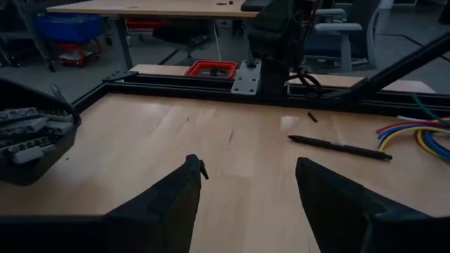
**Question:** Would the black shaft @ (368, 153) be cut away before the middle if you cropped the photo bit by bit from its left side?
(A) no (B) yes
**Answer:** A

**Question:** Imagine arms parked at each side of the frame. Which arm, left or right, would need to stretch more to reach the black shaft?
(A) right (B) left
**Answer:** B

